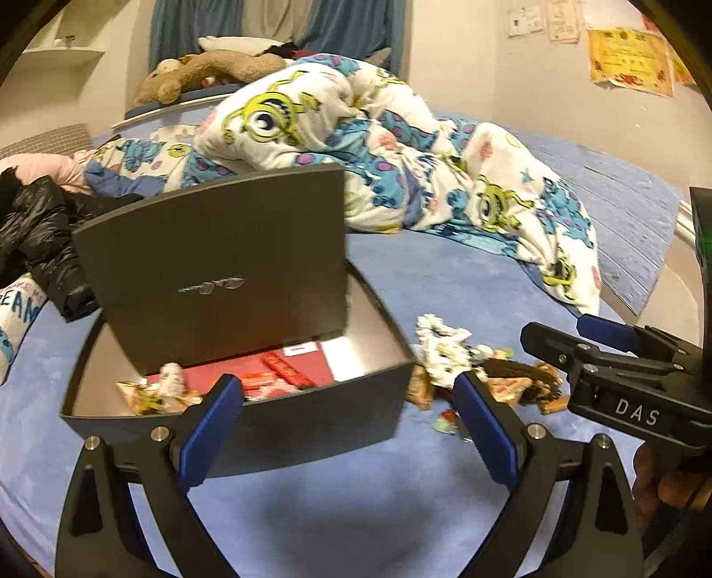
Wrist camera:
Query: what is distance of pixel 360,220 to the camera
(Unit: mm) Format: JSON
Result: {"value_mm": 664}
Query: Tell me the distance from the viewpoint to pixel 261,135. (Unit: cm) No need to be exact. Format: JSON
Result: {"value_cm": 50}
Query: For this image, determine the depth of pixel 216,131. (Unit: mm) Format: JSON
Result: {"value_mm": 483}
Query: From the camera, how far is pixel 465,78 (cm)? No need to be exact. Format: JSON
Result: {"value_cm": 93}
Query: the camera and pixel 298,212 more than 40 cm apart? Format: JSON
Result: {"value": false}
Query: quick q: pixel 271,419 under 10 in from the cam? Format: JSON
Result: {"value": true}
